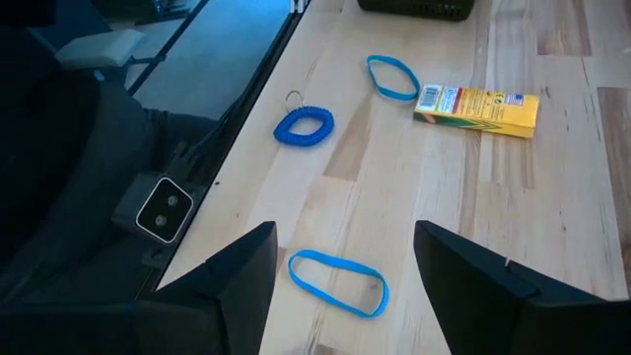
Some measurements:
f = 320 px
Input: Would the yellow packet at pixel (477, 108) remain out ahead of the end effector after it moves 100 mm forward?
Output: Yes
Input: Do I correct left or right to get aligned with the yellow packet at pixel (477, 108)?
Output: Right
